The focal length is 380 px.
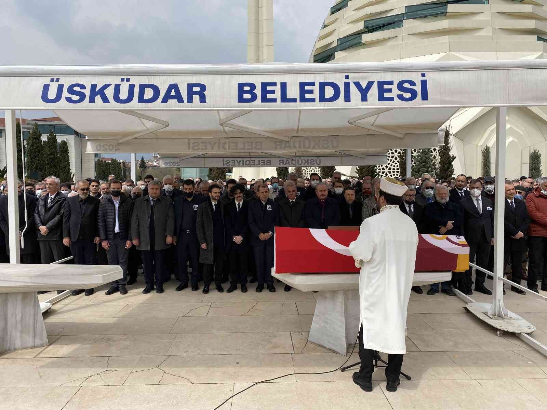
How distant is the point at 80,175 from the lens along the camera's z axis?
74625 millimetres

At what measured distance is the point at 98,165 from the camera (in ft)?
248

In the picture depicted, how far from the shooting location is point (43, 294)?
6.55 meters

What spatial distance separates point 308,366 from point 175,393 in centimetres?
129

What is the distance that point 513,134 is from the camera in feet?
123

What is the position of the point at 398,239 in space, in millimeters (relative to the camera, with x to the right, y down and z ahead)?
(1025, 283, 3135)

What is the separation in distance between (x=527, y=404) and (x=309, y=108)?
10.3ft

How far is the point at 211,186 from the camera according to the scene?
21.7 ft

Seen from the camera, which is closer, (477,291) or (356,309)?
(356,309)

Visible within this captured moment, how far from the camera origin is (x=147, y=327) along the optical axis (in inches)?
192

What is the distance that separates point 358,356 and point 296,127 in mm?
4396

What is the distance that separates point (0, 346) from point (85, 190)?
2972 millimetres

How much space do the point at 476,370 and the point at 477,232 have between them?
3.32 m

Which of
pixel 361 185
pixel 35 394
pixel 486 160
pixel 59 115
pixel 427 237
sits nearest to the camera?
pixel 35 394

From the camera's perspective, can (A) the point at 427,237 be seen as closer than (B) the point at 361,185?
Yes

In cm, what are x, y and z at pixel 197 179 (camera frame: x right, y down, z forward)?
(-264, -90, 1329)

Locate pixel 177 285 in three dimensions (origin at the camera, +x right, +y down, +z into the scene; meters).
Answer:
(-1.78, 1.49, 7.05)

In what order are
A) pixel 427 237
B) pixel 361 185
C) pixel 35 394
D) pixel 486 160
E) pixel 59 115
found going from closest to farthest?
pixel 35 394 < pixel 427 237 < pixel 59 115 < pixel 361 185 < pixel 486 160

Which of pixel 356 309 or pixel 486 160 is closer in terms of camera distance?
pixel 356 309

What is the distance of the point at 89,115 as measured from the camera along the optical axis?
20.8 feet

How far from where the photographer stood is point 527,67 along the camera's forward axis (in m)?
3.65

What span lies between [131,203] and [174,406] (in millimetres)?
4319

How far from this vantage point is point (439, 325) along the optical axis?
4.95 meters
